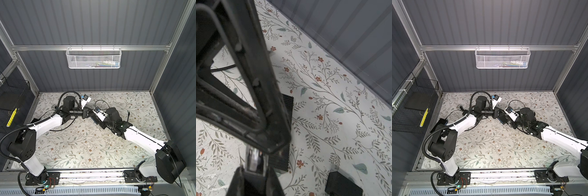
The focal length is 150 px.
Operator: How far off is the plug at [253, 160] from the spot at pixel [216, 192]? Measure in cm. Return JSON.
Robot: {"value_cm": 19.8}
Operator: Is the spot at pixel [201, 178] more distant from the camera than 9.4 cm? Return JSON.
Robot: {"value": true}
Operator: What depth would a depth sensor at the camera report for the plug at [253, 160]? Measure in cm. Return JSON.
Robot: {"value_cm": 8.1}
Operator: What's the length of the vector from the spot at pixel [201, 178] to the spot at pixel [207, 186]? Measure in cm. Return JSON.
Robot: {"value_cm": 1.5}
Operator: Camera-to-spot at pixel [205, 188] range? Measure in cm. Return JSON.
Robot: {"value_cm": 21.2}
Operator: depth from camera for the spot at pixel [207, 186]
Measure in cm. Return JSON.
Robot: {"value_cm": 21.4}
